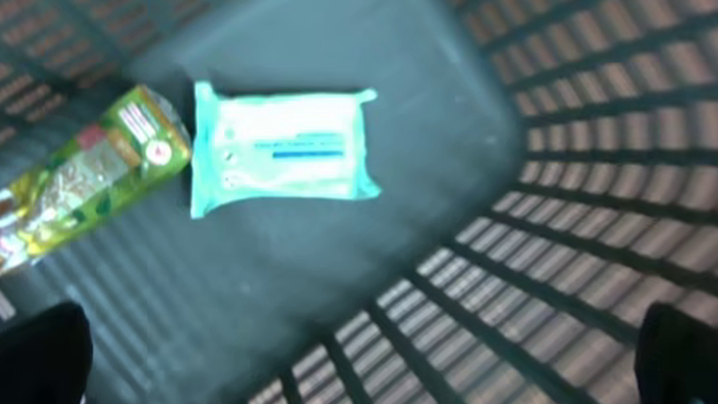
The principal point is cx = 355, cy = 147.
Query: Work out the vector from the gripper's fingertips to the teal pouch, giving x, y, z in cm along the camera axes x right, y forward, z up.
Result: (-5.2, 26.5, 3.6)
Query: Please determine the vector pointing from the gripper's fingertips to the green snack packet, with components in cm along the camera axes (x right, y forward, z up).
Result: (-13.2, 21.1, 3.2)
